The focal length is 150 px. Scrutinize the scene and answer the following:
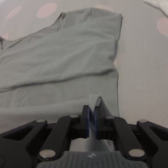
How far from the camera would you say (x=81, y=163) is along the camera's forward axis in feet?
0.175

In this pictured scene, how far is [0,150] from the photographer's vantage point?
56 mm

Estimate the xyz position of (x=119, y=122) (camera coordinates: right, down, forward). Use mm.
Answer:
(22, 25, 91)

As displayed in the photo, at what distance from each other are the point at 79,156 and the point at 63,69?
0.276m

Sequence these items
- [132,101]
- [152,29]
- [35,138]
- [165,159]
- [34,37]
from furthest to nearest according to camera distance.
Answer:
[34,37]
[152,29]
[132,101]
[35,138]
[165,159]

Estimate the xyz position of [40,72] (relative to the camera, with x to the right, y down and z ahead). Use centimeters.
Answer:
(-10.1, -2.5, 34.1)

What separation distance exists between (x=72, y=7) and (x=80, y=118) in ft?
1.311

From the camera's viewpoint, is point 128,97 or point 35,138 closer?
point 35,138

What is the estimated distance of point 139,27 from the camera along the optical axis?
0.310 metres

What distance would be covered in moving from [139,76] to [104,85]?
6.8 centimetres

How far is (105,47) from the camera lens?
0.999 feet

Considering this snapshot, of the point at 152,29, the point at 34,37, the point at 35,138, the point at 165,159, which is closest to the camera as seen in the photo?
the point at 165,159

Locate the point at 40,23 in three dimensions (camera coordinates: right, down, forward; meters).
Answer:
(-0.134, -0.183, 0.425)

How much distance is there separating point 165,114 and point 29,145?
0.230m

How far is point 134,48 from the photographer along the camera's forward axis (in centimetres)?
29.4

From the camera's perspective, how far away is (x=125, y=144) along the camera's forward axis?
2.54 inches

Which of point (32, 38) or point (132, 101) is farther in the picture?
point (32, 38)

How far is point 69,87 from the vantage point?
0.991 feet

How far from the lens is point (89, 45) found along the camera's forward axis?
322mm

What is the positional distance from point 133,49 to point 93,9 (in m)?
0.154

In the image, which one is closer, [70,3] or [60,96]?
[60,96]

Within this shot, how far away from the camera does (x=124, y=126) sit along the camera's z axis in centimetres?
8.6

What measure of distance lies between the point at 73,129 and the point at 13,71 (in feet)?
1.118
